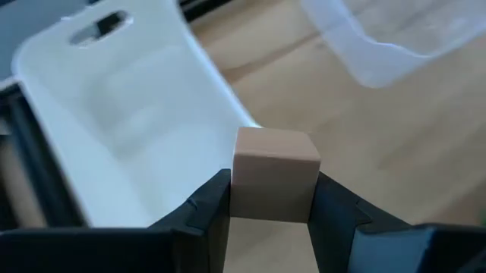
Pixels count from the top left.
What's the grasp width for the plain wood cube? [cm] 2.9 cm
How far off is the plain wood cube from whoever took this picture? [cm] 8.4 cm
